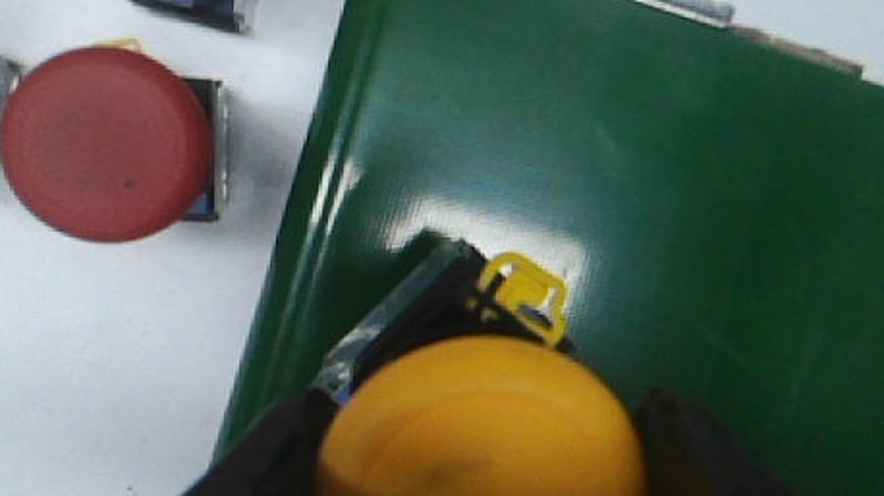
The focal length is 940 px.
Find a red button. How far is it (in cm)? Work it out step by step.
Pixel: (105, 134)
Opposite edges: (106, 47), (106, 240)
Size in the image = 240 - 47 = 193 px
Real size ≈ 3.7 cm
Distance = focal length · real size / size in the image = 940 · 3.7 / 193 = 18.0 cm
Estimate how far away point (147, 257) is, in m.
0.255
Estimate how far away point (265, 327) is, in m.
0.194
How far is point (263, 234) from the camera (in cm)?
25.9
